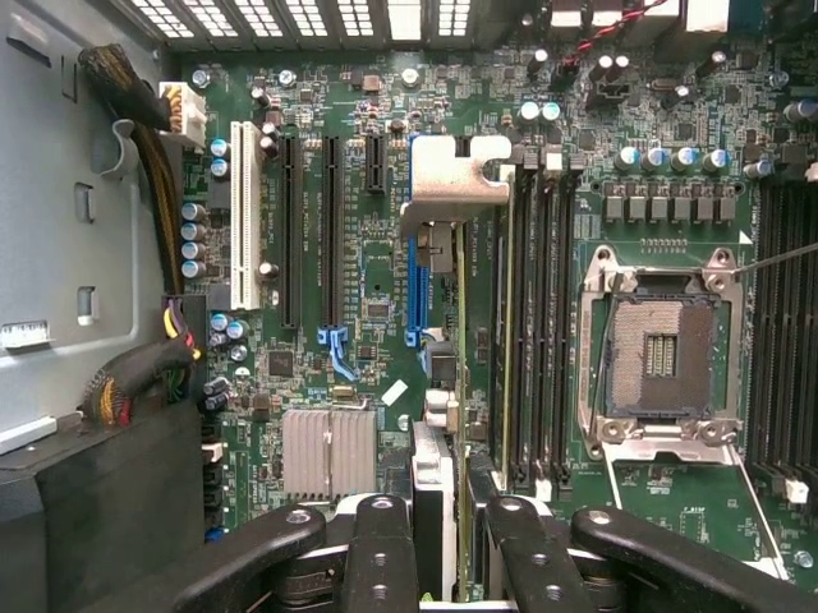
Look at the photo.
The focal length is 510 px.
Q1. Would the CPU socket be on the left or right hand side of a person facing the camera head-on?
A: left B: right
A1. A

Q2. If a banner gradually covered the image from the top down, which of the CPU socket or the heatsink would be hidden first?
A: the CPU socket B: the heatsink
A2. A

Q3. Suppose the CPU socket slid a tiny bit left within the picture. Would its on-screen distance from the heatsink grow?
A: no B: yes
A3. A

